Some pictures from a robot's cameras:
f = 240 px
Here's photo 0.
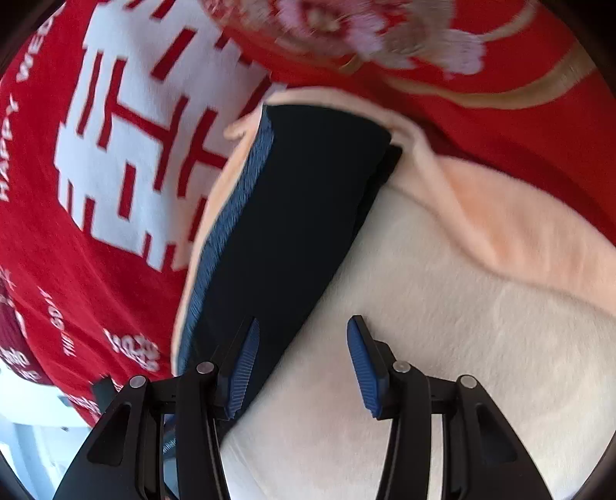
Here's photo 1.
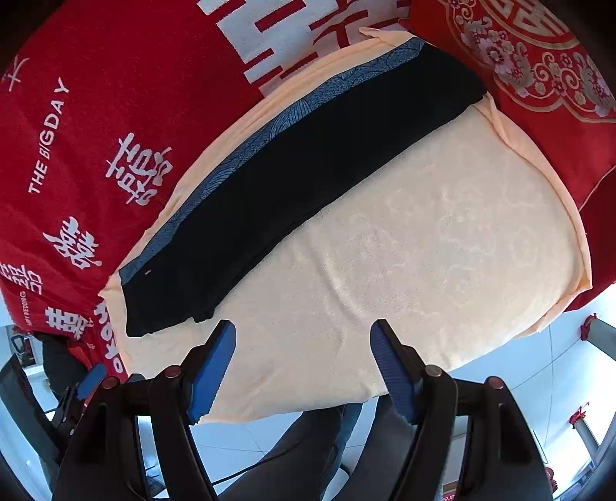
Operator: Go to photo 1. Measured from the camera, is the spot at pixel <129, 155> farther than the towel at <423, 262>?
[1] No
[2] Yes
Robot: [2] Yes
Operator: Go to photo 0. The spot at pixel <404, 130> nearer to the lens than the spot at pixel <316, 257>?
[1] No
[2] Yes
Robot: [2] Yes
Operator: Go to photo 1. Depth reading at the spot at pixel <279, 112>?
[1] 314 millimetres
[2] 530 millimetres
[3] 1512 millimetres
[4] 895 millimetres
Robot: [1] 314 millimetres
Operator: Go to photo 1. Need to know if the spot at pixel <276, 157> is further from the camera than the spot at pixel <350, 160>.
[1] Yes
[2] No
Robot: [1] Yes
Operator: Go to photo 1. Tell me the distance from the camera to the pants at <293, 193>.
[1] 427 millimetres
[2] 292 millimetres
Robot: [2] 292 millimetres
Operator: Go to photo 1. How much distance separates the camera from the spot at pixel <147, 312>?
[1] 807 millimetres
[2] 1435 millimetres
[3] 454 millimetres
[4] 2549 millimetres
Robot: [3] 454 millimetres
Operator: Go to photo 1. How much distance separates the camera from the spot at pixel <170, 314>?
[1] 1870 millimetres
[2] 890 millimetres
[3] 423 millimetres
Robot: [3] 423 millimetres
